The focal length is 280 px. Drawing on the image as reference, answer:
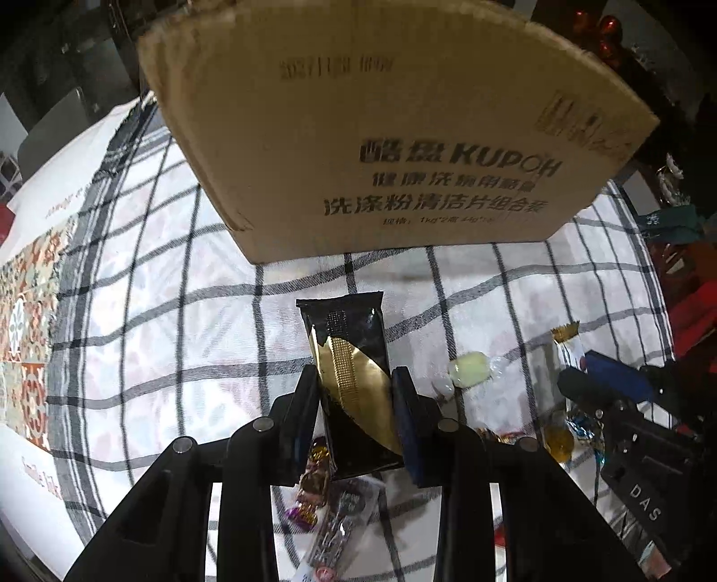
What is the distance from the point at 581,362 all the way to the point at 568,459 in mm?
81

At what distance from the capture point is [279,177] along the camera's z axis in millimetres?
99

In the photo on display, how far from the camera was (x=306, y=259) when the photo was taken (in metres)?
0.18

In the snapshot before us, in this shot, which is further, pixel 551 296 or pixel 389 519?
pixel 551 296

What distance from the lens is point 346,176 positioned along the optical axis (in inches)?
4.17

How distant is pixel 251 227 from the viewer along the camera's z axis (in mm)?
129

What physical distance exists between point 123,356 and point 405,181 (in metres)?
0.22

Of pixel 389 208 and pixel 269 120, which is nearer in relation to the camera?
pixel 269 120

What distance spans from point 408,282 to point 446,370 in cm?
6.1

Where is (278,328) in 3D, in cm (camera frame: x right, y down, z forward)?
(-4.7, 1.5, 16.3)

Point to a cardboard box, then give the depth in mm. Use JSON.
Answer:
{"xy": [381, 134], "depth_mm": 85}

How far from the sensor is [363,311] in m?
0.12

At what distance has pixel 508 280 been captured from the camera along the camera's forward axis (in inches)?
7.07

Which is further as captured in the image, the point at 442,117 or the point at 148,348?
the point at 148,348

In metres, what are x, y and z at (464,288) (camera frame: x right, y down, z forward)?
(0.074, -0.011, 0.176)

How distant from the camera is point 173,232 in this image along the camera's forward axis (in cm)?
18.4

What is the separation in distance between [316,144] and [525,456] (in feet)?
0.41

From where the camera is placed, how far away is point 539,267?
0.18 metres
